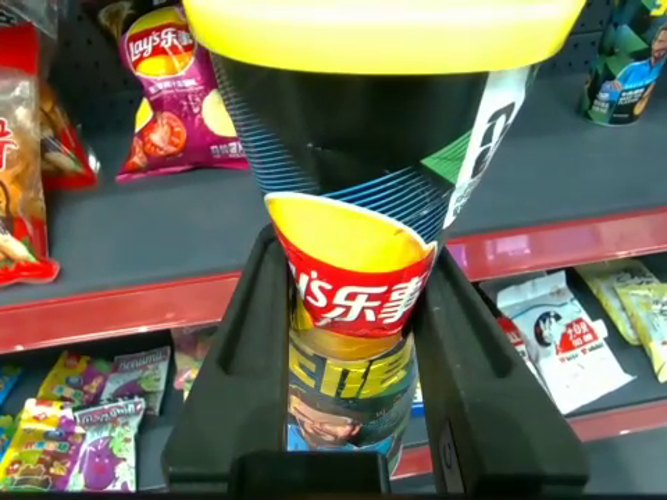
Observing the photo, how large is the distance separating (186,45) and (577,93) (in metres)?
0.48

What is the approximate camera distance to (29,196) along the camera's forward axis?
397 millimetres

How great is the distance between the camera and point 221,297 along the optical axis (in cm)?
37.0

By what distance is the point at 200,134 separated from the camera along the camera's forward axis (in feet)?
1.53

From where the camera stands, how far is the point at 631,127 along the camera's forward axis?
524mm

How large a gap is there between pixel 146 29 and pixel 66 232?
22.0 centimetres

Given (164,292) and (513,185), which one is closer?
(164,292)

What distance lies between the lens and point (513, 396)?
0.07m

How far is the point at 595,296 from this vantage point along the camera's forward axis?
87.5 cm

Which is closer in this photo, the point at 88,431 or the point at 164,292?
the point at 164,292

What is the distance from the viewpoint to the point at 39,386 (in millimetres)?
756

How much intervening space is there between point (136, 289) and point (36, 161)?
0.595ft

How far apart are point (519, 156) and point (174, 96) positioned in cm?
36.2

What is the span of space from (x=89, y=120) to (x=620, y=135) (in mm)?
627

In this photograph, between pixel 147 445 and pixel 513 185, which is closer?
pixel 513 185

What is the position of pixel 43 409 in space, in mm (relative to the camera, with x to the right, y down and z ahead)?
(-472, 260, 708)

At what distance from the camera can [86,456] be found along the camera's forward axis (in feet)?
2.12

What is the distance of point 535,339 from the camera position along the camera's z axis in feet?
2.48

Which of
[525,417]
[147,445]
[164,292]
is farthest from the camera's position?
[147,445]

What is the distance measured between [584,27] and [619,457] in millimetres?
949

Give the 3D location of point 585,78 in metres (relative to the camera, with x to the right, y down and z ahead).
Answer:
(0.343, -0.234, 0.635)

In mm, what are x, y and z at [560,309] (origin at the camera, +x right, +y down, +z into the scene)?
(390, 103, 793)

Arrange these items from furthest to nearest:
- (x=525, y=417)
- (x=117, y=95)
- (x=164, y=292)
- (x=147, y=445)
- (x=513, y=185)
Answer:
(x=147, y=445) → (x=117, y=95) → (x=513, y=185) → (x=164, y=292) → (x=525, y=417)
